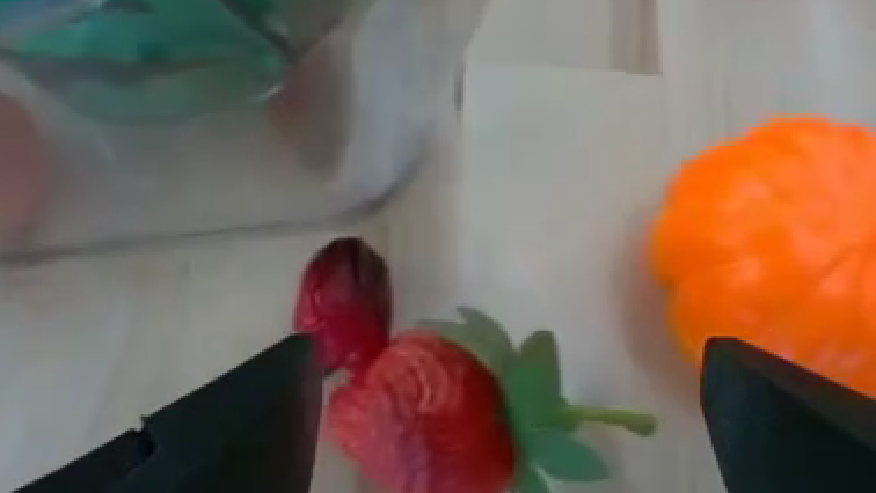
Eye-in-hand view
If this photo were flipped top-to-bottom, which side of the red strawberry @ (344, 299) would the orange fruit @ (803, 244) be on: left or right? Answer: right
Camera's-eye view: which sideways move, left or right, would risk hitting the orange fruit @ (803, 244)? Answer: right
